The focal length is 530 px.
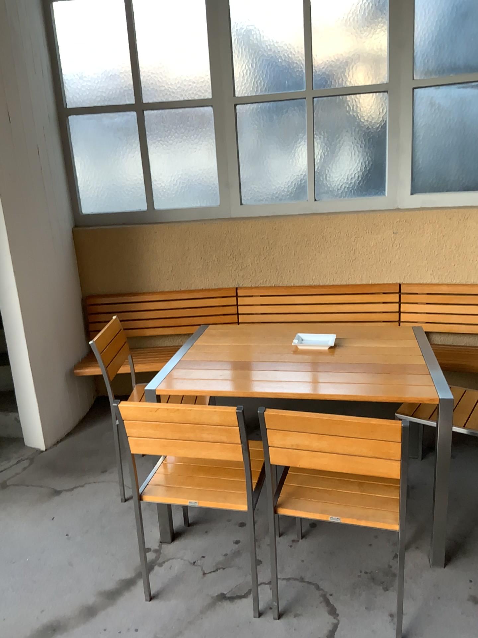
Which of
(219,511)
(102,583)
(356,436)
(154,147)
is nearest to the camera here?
(356,436)

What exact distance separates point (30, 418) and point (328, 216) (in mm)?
2263

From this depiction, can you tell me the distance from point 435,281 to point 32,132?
8.64 feet

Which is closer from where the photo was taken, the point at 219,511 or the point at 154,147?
the point at 219,511

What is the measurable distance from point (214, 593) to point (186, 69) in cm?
307

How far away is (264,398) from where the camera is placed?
2045 mm

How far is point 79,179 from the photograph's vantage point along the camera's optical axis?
372 cm

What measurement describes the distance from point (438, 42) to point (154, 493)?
305 cm

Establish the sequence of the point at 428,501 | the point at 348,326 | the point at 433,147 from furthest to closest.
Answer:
the point at 433,147 → the point at 348,326 → the point at 428,501

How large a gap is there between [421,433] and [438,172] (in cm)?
194

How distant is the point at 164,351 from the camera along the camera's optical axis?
3.64 m

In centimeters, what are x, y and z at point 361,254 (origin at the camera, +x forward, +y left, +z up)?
(351, -81, 38)

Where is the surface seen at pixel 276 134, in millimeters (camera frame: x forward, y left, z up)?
(3584, -259, 1194)

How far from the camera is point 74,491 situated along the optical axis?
279 cm

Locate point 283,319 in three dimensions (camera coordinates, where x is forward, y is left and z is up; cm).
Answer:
(360, -31, -5)

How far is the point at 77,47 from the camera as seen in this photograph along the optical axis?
350 centimetres

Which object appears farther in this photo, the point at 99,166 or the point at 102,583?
the point at 99,166

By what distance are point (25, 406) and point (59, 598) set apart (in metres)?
1.35

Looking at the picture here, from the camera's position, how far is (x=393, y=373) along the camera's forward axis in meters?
2.21

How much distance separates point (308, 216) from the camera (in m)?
3.56

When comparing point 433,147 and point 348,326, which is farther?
point 433,147

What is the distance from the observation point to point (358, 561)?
7.12 feet

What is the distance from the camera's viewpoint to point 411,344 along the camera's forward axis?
249 centimetres
